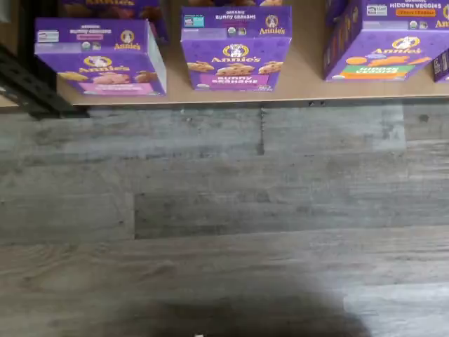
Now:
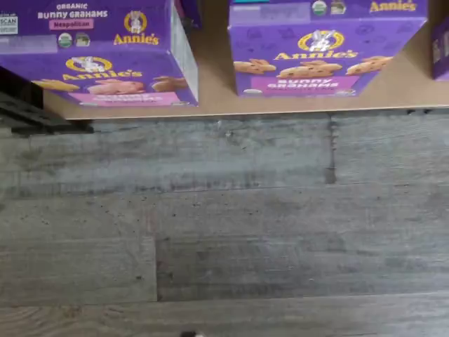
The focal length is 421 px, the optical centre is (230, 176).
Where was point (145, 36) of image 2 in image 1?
[133, 44]
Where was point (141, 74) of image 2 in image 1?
[129, 69]
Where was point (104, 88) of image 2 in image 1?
[104, 79]
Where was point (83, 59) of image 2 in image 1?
[95, 57]
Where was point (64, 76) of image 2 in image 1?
[80, 69]
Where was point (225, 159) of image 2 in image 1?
[186, 137]
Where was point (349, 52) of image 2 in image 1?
[255, 58]
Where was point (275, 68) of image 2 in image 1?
[213, 68]
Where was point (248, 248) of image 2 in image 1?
[201, 200]
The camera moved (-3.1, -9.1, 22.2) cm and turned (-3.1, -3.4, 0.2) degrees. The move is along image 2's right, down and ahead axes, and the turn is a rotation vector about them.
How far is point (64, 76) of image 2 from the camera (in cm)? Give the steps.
Match in image 1: (80, 69)
Lens distortion: small
Without the rotation = (80, 69) rotated by (3.1, 3.4, -0.2) degrees = (105, 47)
Parallax in x = 105 − 64 = 41 px
Pixels from centre = 105 − 230 = -125 px
Depth = (focal length × move right − pixels from centre × move ahead) ÷ parallax = (421 × (-3.1) − (-125) × 22.2) ÷ 41 = (-1305.1 − (-2775)) ÷ 41 = 1469.9 ÷ 41 = 35.9 cm
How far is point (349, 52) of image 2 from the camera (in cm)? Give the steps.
Match in image 1: (255, 58)
Lens distortion: small
Without the rotation = (255, 58) rotated by (3.1, 3.4, -0.2) degrees = (280, 32)
Parallax in x = 280 − 349 = -69 px
Pixels from centre = 280 − 230 = 50 px
Depth = (focal length × move right − pixels from centre × move ahead) ÷ parallax = (421 × (-3.1) − 50 × 22.2) ÷ (-69) = (-1305.1 − 1110) ÷ (-69) = -2415.1 ÷ (-69) = 35.0 cm
